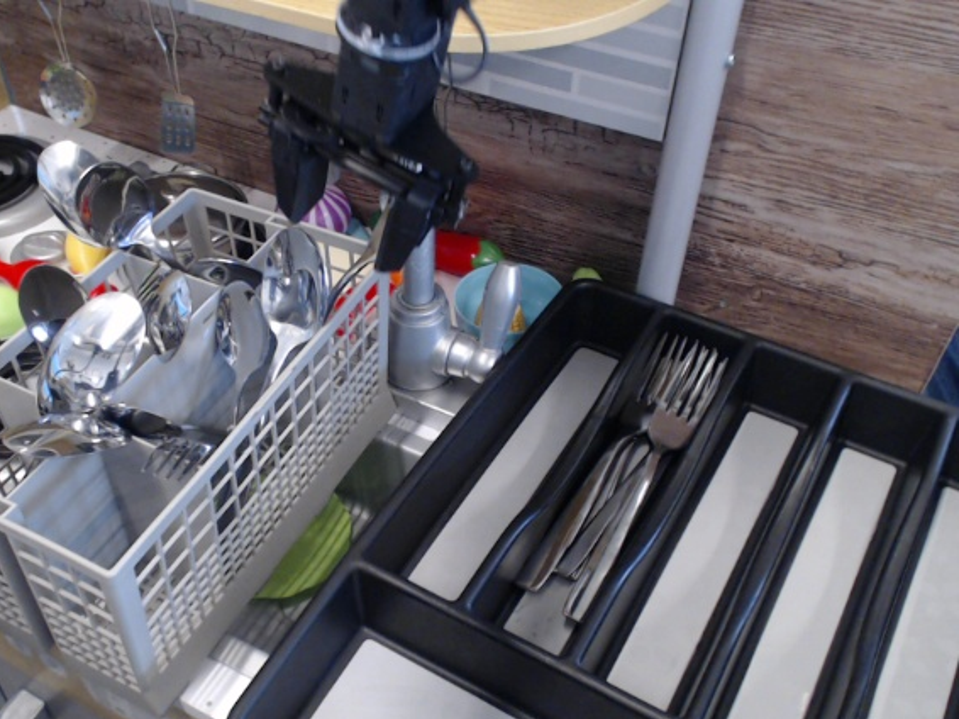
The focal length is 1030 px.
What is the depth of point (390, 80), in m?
0.39
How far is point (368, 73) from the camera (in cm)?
39.7
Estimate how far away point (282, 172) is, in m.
0.46
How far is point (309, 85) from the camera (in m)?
0.43
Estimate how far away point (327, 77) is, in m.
0.43
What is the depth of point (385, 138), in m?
0.42
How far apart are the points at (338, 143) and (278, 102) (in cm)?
3.0
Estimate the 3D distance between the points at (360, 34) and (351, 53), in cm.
0.8
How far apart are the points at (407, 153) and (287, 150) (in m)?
0.06
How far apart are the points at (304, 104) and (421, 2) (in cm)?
9.0
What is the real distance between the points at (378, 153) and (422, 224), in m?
0.04
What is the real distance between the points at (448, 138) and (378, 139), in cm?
3.0
